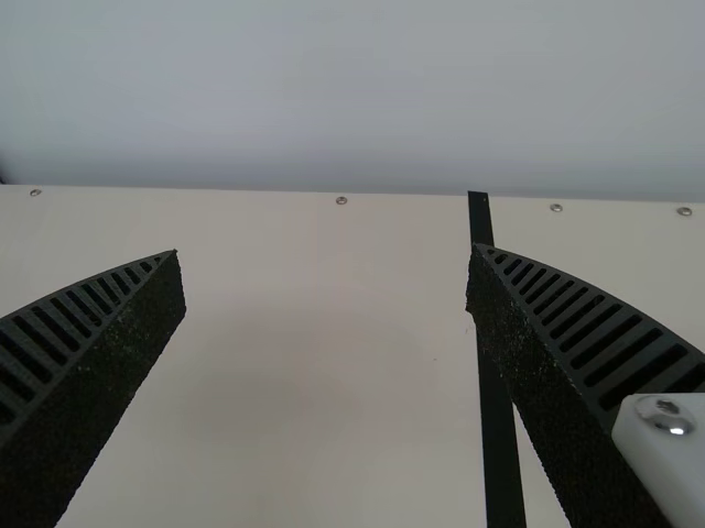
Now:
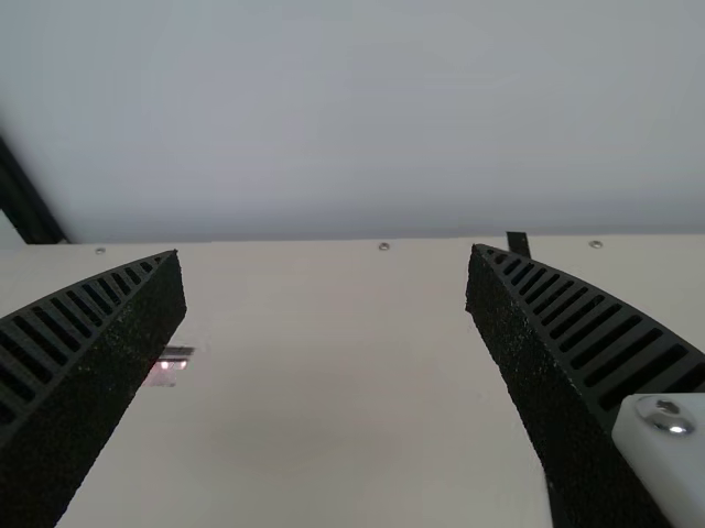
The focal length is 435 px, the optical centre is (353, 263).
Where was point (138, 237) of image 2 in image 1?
[81, 180]
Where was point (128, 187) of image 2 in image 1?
[67, 124]
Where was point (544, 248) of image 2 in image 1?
[504, 209]
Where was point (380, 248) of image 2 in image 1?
[338, 202]
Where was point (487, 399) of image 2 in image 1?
[433, 359]
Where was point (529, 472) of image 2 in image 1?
[467, 431]
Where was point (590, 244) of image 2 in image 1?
[551, 208]
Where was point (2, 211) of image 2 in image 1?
out of view
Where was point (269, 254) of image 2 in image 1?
[221, 204]
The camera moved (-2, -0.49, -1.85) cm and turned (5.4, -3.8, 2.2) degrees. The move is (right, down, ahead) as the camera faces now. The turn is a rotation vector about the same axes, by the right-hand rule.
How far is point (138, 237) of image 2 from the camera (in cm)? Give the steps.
Match in image 1: (81, 180)
Lens distortion: small
Without the rotation = (81, 180) rotated by (-5.4, 3.8, -2.2) degrees = (120, 234)
Disparity in x = 120 - 138 = -18 px
Pixels from centre = 120 - 353 = -233 px
Depth = (focal length × move right - pixels from centre × move ahead) / disparity = (435 × (-2) - (-233) × (-1.85)) / (-18) = (-870 - 431.05) / (-18) = -1301.05 / (-18) = 72.3 cm
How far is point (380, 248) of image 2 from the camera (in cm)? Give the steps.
Match in image 1: (338, 202)
Lens distortion: small
Without the rotation = (338, 202) rotated by (-5.4, 3.8, -2.2) degrees = (365, 243)
Disparity in x = 365 - 380 = -15 px
Pixels from centre = 365 - 353 = 12 px
Depth = (focal length × move right - pixels from centre × move ahead) / disparity = (435 × (-2) - 12 × (-1.85)) / (-15) = (-870 - (-22.2)) / (-15) = -847.8 / (-15) = 56.5 cm
